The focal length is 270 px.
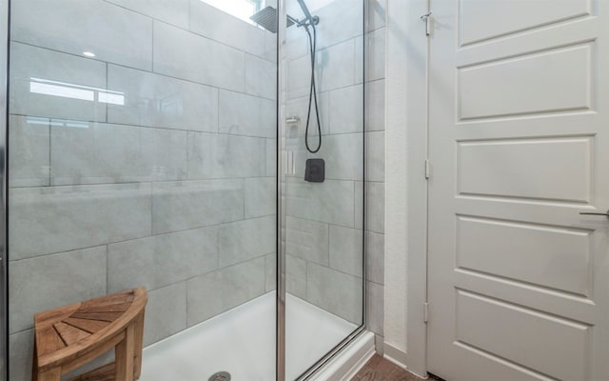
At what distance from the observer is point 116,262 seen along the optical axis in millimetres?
1320

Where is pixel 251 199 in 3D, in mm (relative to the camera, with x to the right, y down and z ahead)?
(-374, 64, 1910)

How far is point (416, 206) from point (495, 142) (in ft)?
1.49

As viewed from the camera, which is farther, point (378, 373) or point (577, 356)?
point (378, 373)

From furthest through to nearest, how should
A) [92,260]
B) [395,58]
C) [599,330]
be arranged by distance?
[395,58] → [92,260] → [599,330]

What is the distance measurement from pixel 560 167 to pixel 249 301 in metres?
1.86

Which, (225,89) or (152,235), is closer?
(152,235)

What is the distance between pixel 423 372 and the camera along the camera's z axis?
4.65ft

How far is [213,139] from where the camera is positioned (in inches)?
65.8

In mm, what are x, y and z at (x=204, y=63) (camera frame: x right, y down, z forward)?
(-593, -750, 1593)

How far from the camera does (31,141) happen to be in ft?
3.54

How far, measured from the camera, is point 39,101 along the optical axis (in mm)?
1093

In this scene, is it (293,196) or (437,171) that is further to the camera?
(293,196)

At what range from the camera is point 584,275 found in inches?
41.5

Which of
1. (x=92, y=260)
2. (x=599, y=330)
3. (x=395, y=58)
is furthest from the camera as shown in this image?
(x=395, y=58)

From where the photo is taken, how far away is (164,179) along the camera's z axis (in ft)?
4.85

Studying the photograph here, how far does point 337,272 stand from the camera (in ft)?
5.76

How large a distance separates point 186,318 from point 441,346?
1.41 meters

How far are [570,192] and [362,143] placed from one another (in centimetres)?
98

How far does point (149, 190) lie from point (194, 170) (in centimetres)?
26

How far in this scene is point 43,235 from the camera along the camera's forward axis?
112 centimetres

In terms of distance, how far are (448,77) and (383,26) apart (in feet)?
1.70

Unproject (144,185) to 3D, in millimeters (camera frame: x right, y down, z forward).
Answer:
(-836, -27, 1406)
